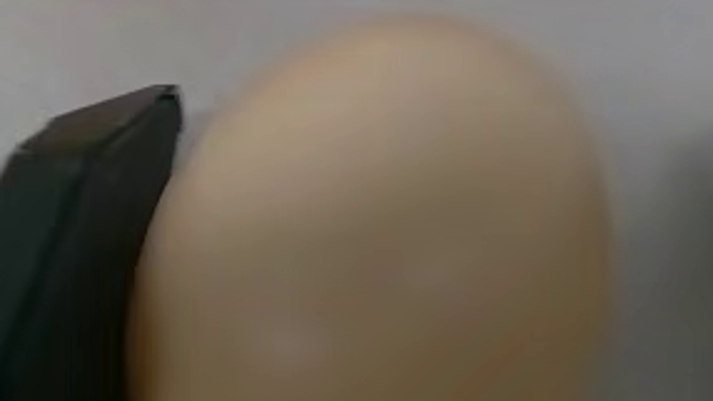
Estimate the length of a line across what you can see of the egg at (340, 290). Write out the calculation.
True size ≈ 3.8 cm
Opposite edges: (149, 232), (593, 367)
Apparent size = √((593 - 149)² + (367 - 232)²) = 464 px
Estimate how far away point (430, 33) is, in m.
0.088
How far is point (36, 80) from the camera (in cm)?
10.6
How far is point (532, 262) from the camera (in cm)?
7.6
